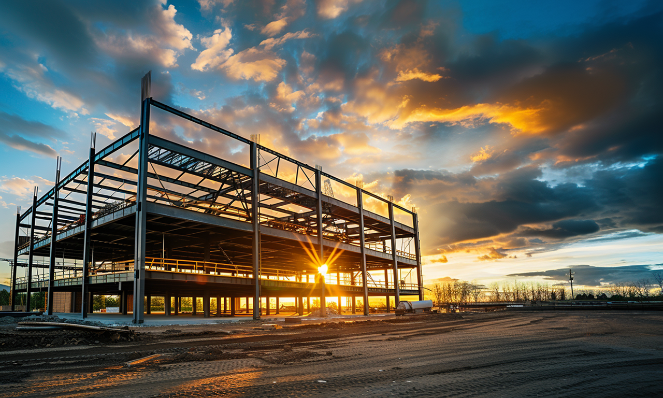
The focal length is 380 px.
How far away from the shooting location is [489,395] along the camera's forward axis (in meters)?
6.33

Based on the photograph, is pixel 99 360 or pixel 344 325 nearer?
pixel 99 360

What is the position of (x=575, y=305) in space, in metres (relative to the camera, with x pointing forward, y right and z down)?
(60.56, 38.98, 16.99)

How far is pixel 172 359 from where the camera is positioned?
10.1m

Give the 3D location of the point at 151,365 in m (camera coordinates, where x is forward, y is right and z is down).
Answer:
(9.27, -4.40, 4.05)

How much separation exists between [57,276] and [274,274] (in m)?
24.9

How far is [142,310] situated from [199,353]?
1823 centimetres

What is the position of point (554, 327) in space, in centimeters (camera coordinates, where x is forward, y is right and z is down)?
(2073, 1219, 703)

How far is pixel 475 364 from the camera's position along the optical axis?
9.21 meters

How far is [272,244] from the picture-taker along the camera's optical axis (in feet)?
146

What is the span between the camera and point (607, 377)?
25.7 feet

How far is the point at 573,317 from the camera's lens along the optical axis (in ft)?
101

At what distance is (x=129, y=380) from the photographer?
757 centimetres

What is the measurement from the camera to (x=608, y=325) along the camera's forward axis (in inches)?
864

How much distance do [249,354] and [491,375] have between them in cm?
671

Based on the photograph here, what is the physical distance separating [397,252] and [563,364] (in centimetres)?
5234

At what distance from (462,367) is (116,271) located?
2995 centimetres

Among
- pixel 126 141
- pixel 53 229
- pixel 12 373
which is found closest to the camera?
pixel 12 373

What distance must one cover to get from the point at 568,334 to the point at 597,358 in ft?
25.5

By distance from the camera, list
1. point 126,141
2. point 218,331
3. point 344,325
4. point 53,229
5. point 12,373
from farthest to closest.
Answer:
point 53,229
point 126,141
point 344,325
point 218,331
point 12,373

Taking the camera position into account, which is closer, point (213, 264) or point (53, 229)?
point (213, 264)

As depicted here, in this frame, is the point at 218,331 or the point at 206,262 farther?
the point at 206,262

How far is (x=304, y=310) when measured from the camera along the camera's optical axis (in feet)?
249
